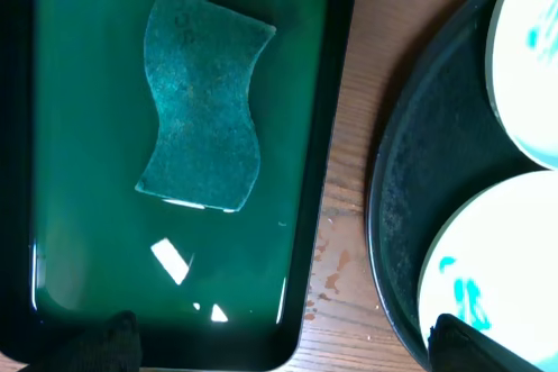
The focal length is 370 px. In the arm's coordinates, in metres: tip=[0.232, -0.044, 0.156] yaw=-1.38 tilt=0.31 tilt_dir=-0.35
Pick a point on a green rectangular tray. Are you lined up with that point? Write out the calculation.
Green rectangular tray: at (76, 228)
Spot straight below the gripper: (246, 206)
Offset right in the picture ≈ -0.113 m
Offset up in the picture ≈ -0.013 m
Picture right, in the arm's axes = (cos(yaw), sin(yaw)) = (cos(-1.38), sin(-1.38)) = (0.190, -0.982)
Picture up, in the arm's axes = (-sin(yaw), cos(yaw)) = (0.982, 0.190)
Move = offset right × picture right + offset up × picture up = -0.113 × (0.190, -0.982) + (-0.013) × (0.982, 0.190) = (-0.034, 0.108) m
New position = tip + move = (0.232, -0.044) + (-0.034, 0.108) = (0.198, 0.064) m
Distance to move = √((-0.034)² + 0.108²) = 0.113 m
Lined up (within 0.02 m)? 0.113 ≥ 0.02, so no
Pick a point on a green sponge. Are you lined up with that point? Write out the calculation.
Green sponge: at (207, 41)
Spot straight below the gripper: (246, 206)
Offset right in the picture ≈ -0.023 m
Offset up in the picture ≈ 0.103 m
Picture right, in the arm's axes = (cos(yaw), sin(yaw)) = (cos(-1.38), sin(-1.38)) = (0.190, -0.982)
Picture up, in the arm's axes = (-sin(yaw), cos(yaw)) = (0.982, 0.190)
Move = offset right × picture right + offset up × picture up = -0.023 × (0.190, -0.982) + 0.103 × (0.982, 0.190) = (0.097, 0.042) m
New position = tip + move = (0.232, -0.044) + (0.097, 0.042) = (0.329, -0.002) m
Distance to move = √(0.097² + 0.042²) = 0.106 m
Lined up (within 0.02 m)? 0.106 ≥ 0.02, so no
